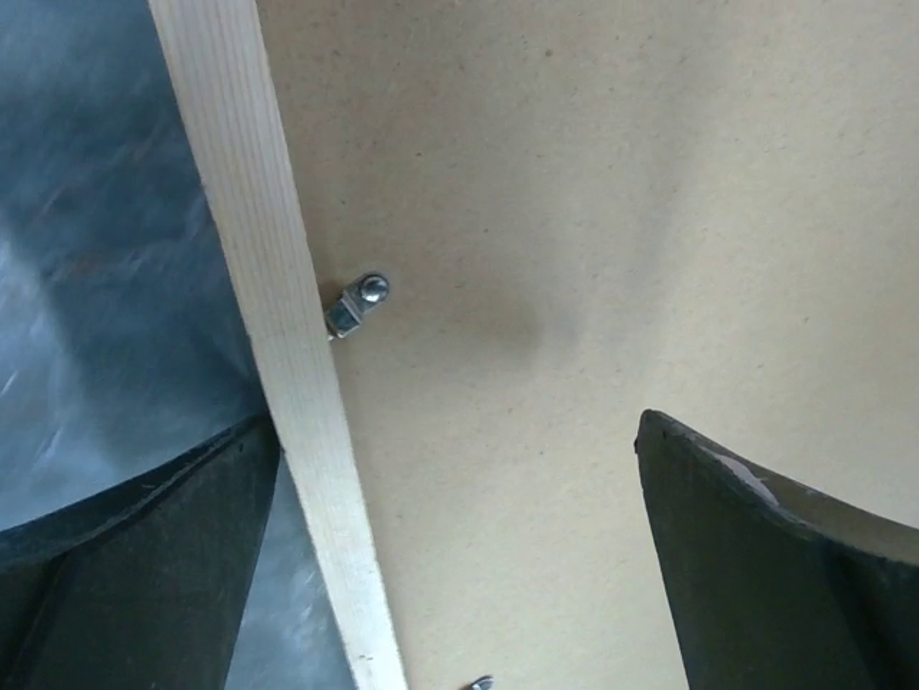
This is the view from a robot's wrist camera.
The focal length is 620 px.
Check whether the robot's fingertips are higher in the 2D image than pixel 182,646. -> Yes
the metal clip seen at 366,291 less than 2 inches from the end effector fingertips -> Yes
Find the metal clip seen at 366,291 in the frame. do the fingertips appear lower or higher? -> Lower
